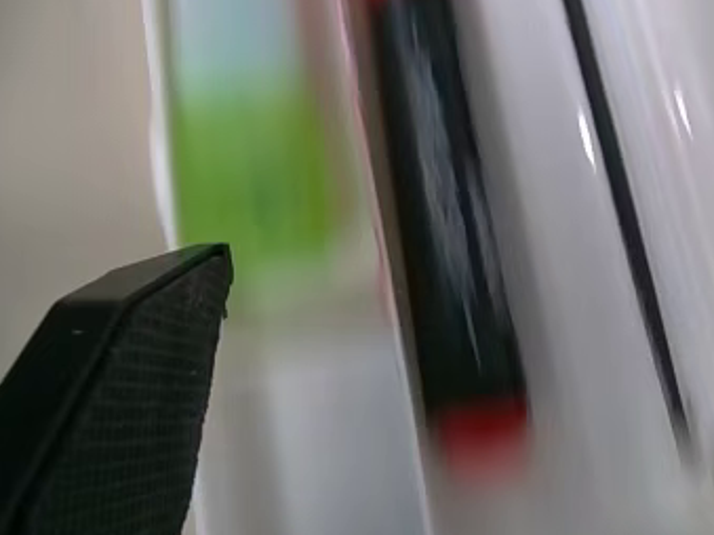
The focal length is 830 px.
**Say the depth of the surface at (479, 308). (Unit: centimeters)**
15.4cm

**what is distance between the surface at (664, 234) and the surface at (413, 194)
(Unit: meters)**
0.049m

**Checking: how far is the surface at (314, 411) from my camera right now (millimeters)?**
156mm

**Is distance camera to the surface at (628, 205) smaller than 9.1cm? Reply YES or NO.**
NO

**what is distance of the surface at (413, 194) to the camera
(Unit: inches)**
6.2in

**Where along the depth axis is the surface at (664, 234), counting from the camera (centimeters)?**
15.4cm

